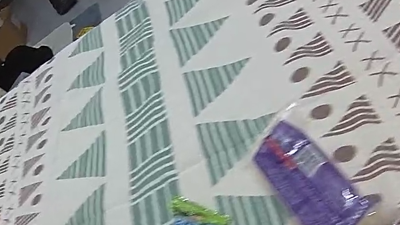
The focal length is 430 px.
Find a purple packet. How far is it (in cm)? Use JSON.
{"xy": [305, 178], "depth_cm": 27.3}
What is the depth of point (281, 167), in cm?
29.3
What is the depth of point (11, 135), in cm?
63.7
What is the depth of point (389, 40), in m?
0.32
